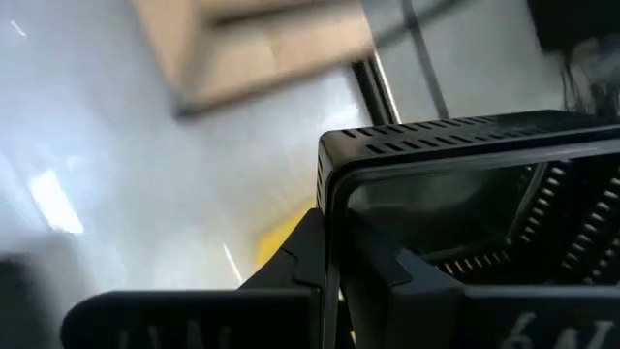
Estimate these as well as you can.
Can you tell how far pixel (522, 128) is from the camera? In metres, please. 0.10 metres from the camera.
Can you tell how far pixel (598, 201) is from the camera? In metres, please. 0.13 metres from the camera.
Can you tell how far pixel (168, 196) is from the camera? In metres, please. 0.27 metres from the camera.
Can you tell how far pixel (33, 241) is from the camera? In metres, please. 0.22 metres from the camera.
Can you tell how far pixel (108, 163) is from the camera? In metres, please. 0.25 metres from the camera.
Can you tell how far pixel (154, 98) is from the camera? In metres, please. 0.26 metres from the camera.
